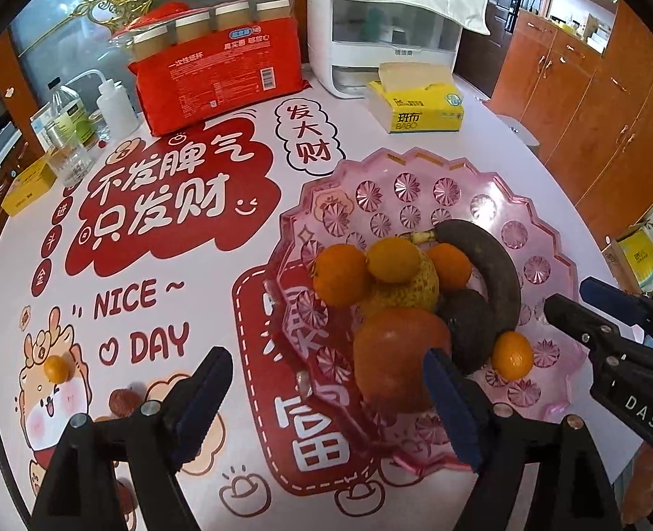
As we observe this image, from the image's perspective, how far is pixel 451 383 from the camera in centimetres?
8.5

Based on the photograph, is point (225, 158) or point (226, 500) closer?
point (226, 500)

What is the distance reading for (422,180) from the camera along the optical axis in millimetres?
259

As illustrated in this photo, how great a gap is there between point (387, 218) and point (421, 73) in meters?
0.276

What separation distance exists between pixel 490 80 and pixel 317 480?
305.6 centimetres

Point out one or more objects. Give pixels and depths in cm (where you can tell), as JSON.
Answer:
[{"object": "brown fruit", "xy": [121, 401], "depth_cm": 17.0}, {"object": "pink glass plate", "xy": [421, 181]}, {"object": "apple", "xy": [394, 356], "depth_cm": 14.5}]

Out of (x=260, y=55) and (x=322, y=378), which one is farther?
(x=260, y=55)

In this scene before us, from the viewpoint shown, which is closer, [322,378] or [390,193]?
[322,378]

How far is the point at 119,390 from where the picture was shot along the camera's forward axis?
175mm

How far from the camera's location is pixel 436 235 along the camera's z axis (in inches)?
9.95

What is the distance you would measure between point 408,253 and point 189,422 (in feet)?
0.507

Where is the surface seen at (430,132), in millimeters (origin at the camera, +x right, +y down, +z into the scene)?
(163, -208, 384)

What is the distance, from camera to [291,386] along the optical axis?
20.9 cm

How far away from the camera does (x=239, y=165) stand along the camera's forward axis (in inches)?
13.31

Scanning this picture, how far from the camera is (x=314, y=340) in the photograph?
177 millimetres

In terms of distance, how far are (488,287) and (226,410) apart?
249 millimetres

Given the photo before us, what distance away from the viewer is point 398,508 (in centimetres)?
15.5

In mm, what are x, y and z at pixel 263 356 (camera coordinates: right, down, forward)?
(-52, 75, 221)
